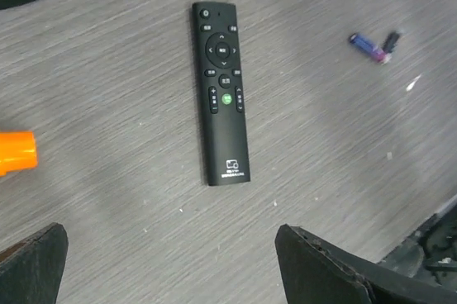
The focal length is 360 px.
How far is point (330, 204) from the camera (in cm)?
36.2
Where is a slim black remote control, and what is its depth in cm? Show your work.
Location: (216, 44)
Opposite edges: (199, 94), (243, 91)
Apparent span = sqrt((243 - 199)^2 + (94 - 91)^2) = 44 px
Actual span ≈ 3.8 cm
Depth = focal length * actual span / apparent span = 360 * 3.8 / 44 = 31.1 cm
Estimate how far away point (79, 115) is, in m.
0.27
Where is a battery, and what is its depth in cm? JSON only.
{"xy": [360, 41], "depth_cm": 36.1}
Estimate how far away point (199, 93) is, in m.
0.30
